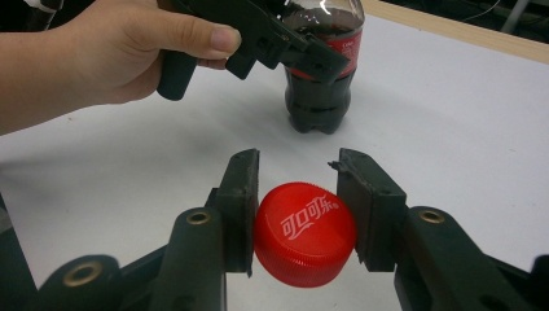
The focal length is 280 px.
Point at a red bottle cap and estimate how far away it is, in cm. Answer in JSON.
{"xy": [304, 233], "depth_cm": 7.9}
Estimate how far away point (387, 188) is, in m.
0.075
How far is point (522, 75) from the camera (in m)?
0.307
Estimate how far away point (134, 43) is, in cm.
16.5
